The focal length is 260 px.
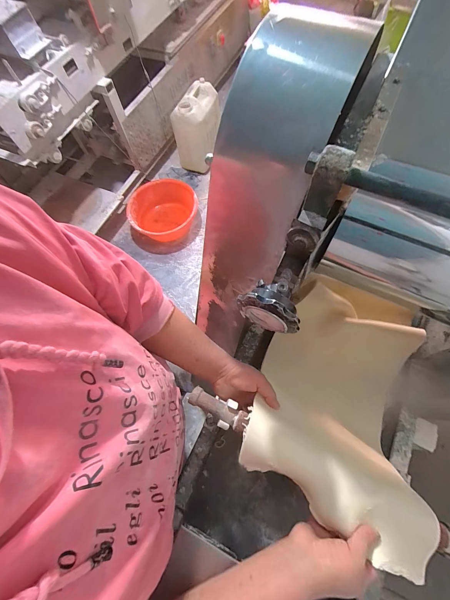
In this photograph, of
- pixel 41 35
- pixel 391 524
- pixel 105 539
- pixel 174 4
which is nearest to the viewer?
pixel 105 539

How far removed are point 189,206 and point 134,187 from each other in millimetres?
378

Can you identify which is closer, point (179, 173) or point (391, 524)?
point (391, 524)

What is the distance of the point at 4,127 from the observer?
100.3 centimetres

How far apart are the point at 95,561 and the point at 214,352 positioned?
0.28 metres

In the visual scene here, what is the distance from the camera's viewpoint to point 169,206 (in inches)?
70.01

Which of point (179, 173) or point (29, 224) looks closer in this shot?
point (29, 224)

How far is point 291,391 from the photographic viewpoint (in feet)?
1.88

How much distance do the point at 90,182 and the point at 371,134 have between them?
2.13m

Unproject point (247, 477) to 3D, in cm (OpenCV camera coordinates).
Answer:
(4.7, 37.3, 55.2)

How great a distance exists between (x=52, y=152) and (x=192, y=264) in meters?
0.87

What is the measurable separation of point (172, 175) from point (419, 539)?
7.172 ft

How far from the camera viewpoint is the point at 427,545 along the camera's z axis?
0.34 m

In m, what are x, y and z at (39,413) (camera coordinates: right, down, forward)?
(-0.133, 0.082, 0.188)

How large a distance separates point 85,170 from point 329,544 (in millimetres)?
2306

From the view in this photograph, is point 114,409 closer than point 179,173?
Yes

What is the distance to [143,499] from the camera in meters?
0.26

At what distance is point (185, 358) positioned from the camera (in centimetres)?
42.0

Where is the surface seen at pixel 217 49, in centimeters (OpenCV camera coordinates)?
(-5.4, -178.9, 187.2)

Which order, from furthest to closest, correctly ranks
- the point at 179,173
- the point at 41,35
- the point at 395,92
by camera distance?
the point at 179,173 > the point at 41,35 > the point at 395,92

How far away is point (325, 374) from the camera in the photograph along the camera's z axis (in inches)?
21.91

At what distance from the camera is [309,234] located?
286 mm

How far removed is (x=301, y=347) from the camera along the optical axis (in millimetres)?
567
